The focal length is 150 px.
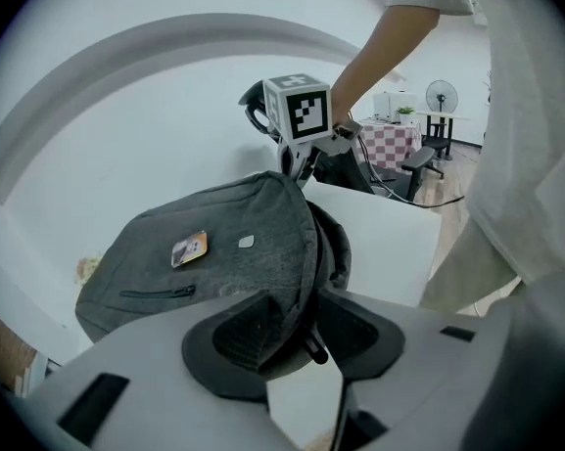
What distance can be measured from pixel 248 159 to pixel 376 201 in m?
0.681

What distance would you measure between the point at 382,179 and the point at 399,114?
650 mm

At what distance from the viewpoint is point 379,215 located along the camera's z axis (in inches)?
8.11

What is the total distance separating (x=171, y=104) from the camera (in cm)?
41.8

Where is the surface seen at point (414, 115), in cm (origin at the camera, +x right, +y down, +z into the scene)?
(101.3, -84.3, 71.4)

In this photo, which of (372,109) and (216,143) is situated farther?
(372,109)

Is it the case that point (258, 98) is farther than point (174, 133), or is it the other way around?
point (174, 133)

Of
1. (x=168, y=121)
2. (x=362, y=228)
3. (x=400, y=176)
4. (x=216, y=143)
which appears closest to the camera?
(x=362, y=228)

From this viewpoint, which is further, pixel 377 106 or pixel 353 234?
pixel 377 106

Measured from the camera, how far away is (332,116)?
0.591ft

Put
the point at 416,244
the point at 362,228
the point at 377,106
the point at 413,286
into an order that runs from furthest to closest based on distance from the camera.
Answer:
1. the point at 377,106
2. the point at 362,228
3. the point at 416,244
4. the point at 413,286

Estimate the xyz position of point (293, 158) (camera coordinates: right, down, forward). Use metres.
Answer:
(0.017, -0.108, 0.224)

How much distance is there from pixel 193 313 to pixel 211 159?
0.717 m

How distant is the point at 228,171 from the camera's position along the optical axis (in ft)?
2.266

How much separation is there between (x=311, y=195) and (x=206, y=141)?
58.0 cm

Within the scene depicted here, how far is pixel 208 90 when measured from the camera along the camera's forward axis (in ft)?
1.569

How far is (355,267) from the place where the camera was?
161 millimetres

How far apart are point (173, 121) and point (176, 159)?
0.164 meters

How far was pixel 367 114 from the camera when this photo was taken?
1.155 metres

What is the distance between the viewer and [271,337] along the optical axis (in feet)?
0.306

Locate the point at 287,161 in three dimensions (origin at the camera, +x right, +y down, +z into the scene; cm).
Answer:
(0.8, -11.8, 25.9)

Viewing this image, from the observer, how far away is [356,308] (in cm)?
6.6

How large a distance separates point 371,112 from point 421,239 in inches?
68.57
